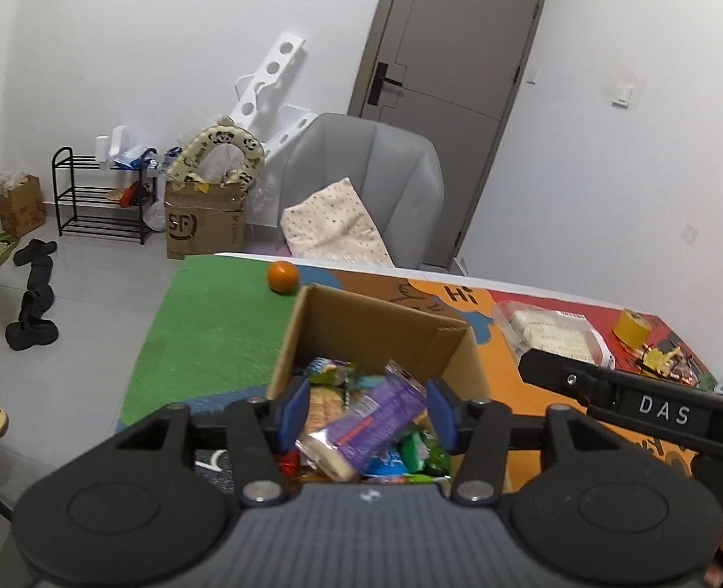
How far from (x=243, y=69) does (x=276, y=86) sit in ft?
0.668

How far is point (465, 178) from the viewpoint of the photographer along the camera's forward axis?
2.030m

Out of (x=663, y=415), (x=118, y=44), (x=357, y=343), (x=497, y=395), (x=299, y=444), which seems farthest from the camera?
(x=118, y=44)

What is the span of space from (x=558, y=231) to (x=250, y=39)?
5.630ft

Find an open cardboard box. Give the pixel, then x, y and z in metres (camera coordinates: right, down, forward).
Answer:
(372, 323), at (0.010, 0.027, 0.330)

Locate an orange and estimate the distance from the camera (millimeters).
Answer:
[284,277], 464 millimeters

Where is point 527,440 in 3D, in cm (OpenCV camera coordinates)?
(4.8, 4.2, 9.1)

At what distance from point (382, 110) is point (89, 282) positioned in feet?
5.645

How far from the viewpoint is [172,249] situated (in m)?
1.661

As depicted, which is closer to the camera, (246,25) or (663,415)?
(663,415)

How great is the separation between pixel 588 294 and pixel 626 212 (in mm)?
343

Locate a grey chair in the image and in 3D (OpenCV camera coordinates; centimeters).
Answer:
[363, 177], at (0.6, -35.7, 107.7)

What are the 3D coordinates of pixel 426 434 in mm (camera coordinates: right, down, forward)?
(54, 116, 283)

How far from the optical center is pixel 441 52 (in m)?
1.585

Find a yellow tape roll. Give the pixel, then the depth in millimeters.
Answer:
(630, 325), 587 millimeters

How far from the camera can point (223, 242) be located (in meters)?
1.698

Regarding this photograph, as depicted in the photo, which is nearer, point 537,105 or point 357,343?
point 357,343

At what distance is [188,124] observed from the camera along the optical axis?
5.293 ft

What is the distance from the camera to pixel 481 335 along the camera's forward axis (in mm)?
507

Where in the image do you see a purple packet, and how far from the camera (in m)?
(372,420), 0.258 m

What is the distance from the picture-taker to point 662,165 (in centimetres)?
84.6

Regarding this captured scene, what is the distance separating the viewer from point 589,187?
120.7 cm
